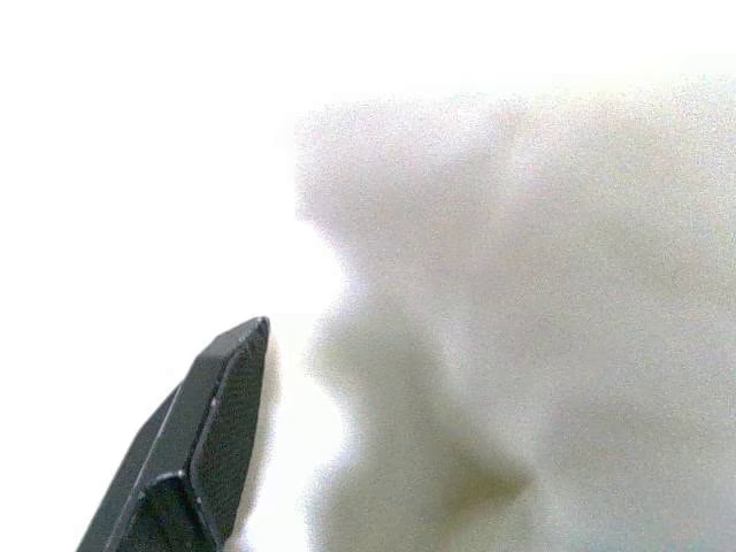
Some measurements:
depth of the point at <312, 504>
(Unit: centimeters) 9.4 centimeters
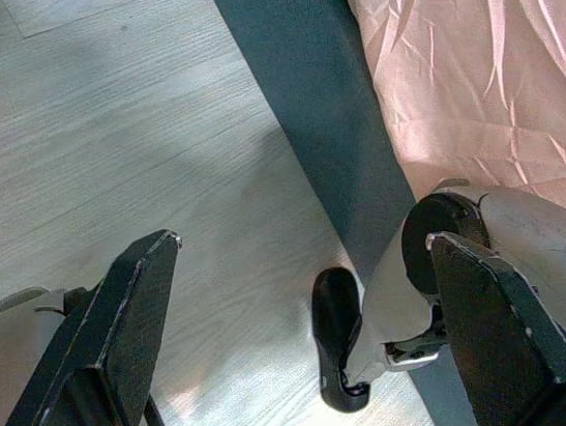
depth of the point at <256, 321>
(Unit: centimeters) 58.1 centimeters
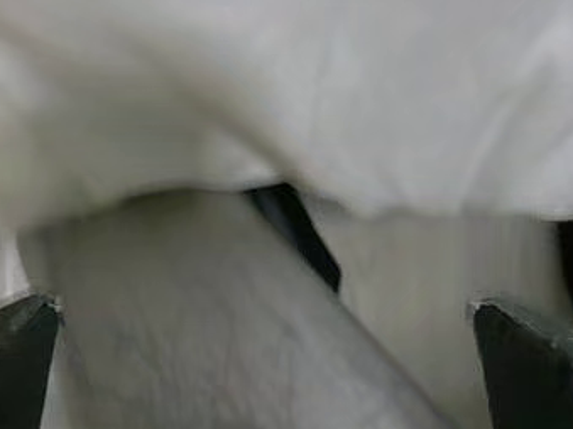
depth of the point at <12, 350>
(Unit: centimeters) 8.1 centimeters
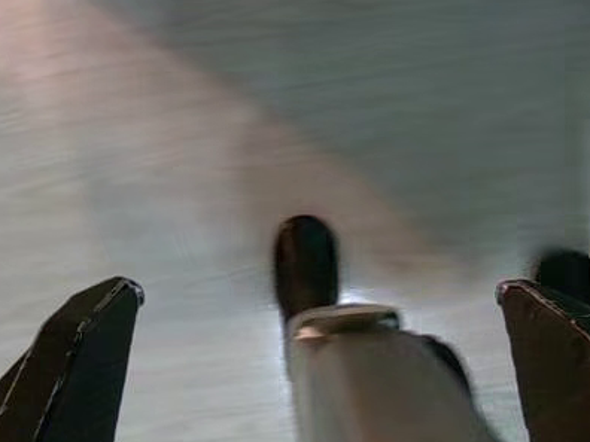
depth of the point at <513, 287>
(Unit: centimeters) 11.1 centimeters
